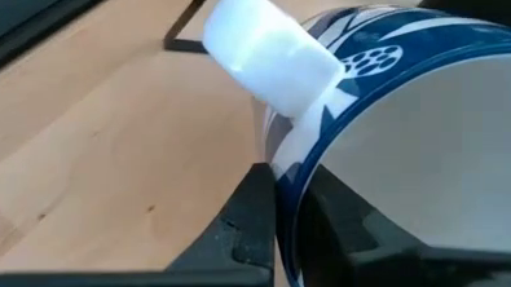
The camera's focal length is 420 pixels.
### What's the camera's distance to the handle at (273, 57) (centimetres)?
~9.1 centimetres

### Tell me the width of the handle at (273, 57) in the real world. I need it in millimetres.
~18 millimetres

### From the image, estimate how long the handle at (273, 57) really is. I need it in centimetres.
~3.1 centimetres

